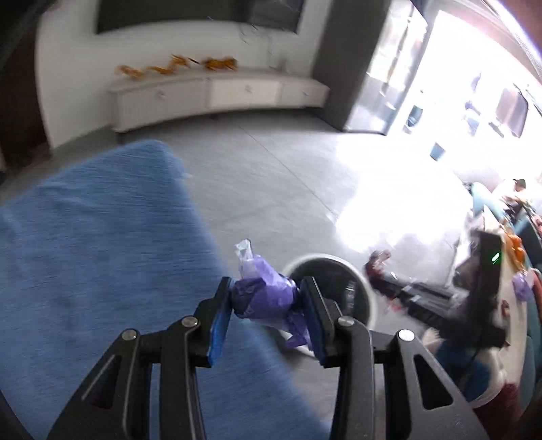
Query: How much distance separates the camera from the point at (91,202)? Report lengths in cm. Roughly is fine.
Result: 21 cm.
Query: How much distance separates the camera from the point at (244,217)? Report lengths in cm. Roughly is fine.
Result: 86 cm.
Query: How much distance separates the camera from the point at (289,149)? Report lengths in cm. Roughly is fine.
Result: 131 cm.
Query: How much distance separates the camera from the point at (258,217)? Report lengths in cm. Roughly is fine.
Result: 88 cm.
